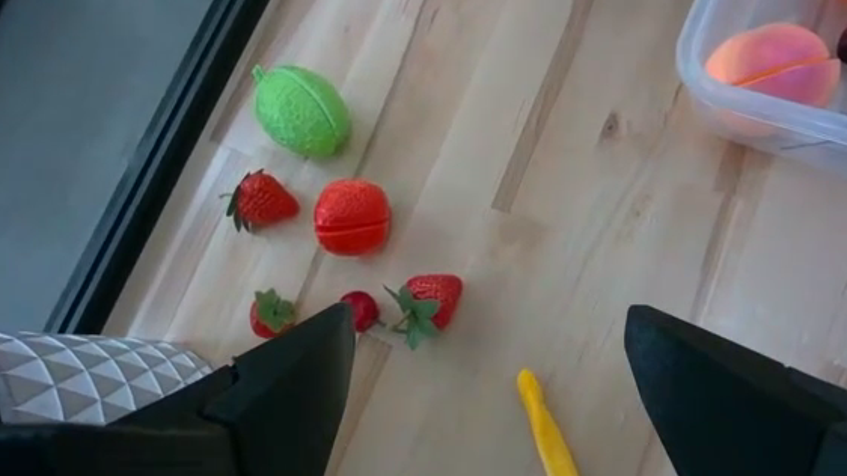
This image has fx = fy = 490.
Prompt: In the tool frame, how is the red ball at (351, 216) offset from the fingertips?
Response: left: 0.063 meters; down: 0.024 meters; forward: 0.159 meters

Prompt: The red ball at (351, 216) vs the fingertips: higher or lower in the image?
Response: higher

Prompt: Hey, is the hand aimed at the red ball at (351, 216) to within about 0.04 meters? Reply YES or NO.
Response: NO

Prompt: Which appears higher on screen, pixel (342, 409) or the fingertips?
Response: the fingertips

